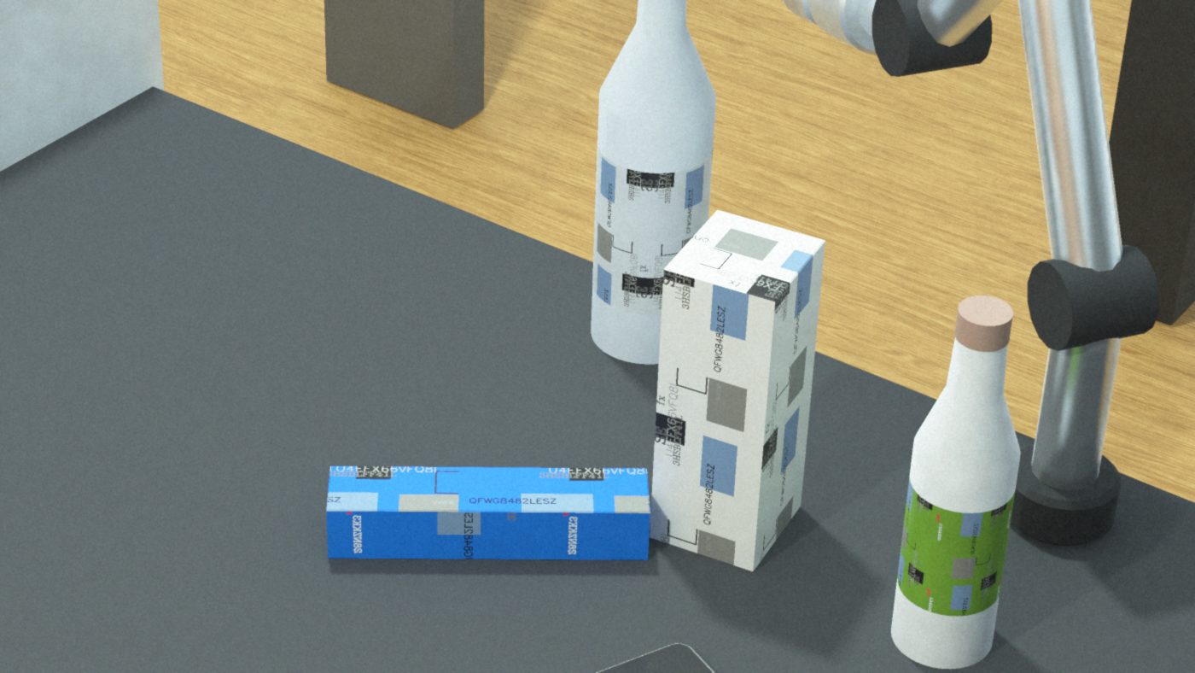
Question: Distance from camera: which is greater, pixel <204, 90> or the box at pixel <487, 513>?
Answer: Pixel <204, 90>.

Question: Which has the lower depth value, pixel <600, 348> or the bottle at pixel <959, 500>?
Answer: The bottle at pixel <959, 500>.

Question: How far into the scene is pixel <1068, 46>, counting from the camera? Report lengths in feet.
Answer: 5 ft.

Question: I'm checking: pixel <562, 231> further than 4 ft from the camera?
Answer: Yes.

